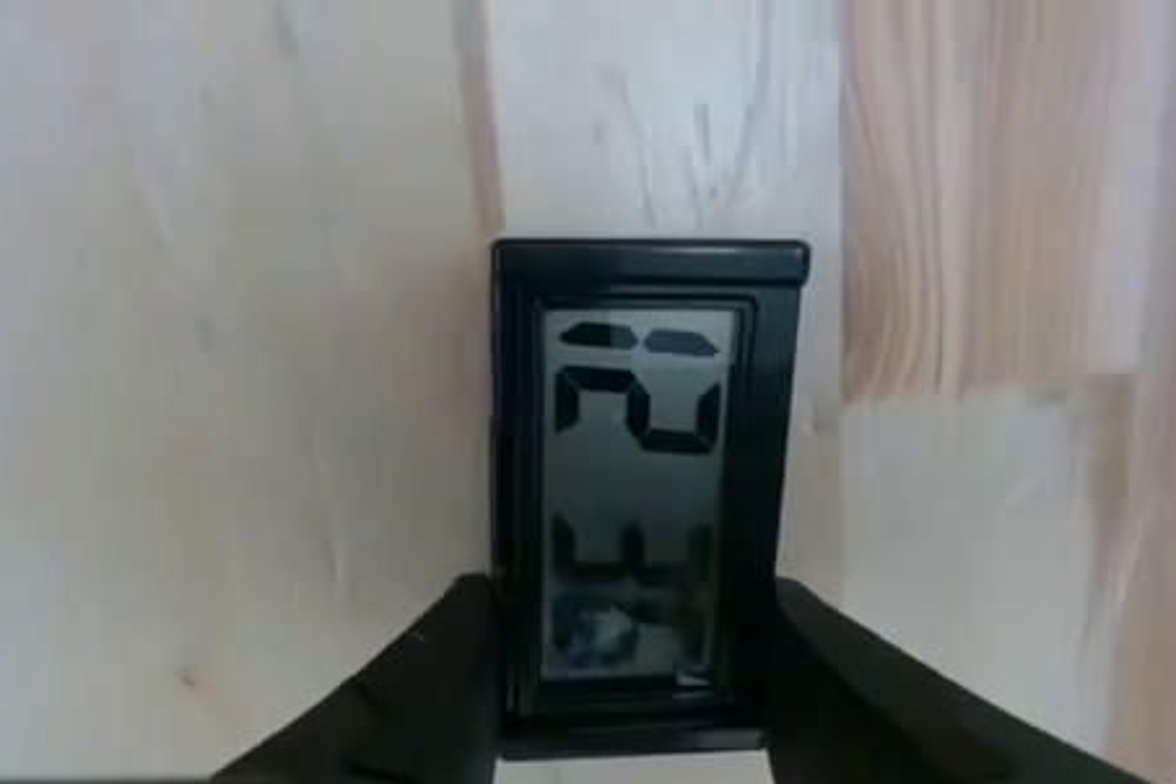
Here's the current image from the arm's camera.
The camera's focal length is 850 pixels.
<question>Quick one: depth of the small black digital clock at pixel column 652, row 390? Roughly is fine.</question>
<answer>It's roughly 10 centimeters from the lens.</answer>
<question>Let's figure out how wide the small black digital clock at pixel column 652, row 390 is. Roughly is fine.</question>
<answer>Around 3 centimeters, I'd say.</answer>
<question>Please tell me how long the small black digital clock at pixel column 652, row 390 is. Roughly is fine.</question>
<answer>Probably 6 centimeters.</answer>
